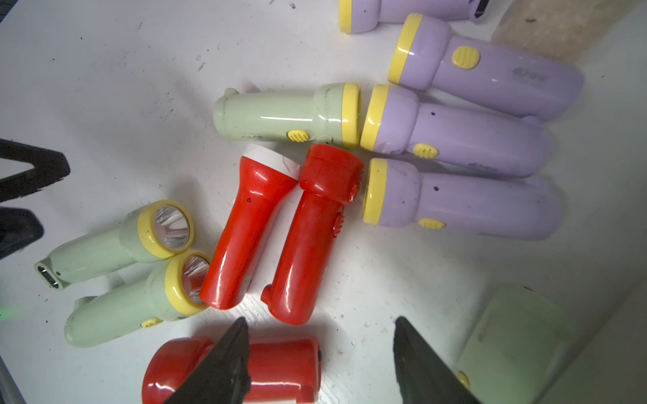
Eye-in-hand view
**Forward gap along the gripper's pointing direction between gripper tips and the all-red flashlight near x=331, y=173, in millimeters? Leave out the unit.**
84

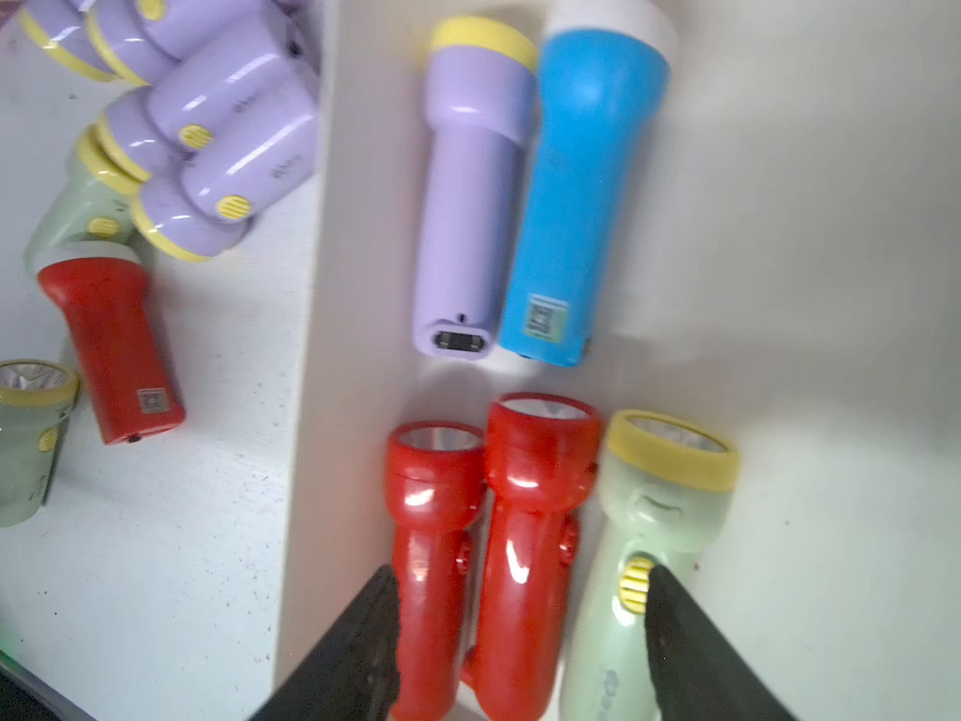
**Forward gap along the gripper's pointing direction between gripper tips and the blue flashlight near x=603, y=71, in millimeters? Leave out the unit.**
94

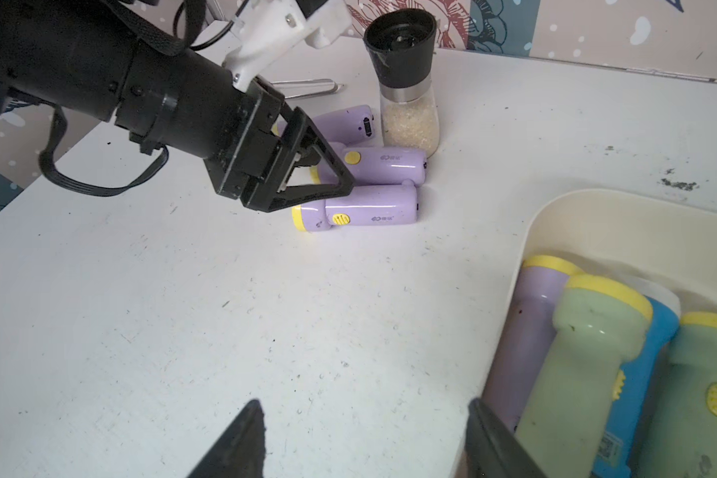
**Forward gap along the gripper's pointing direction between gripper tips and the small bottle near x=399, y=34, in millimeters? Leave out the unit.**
274

